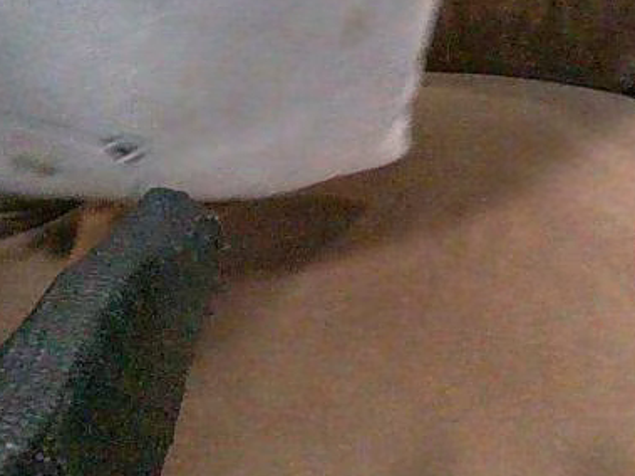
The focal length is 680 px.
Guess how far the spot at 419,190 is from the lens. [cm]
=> Approximately 48.5 centimetres.
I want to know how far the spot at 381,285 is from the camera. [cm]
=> Approximately 42.8 centimetres.
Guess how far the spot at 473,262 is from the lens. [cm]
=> Approximately 43.7 centimetres.
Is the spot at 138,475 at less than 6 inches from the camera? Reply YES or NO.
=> YES.
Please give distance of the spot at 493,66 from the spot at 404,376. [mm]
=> Approximately 322 millimetres.
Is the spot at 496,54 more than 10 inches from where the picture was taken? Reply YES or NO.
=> YES.
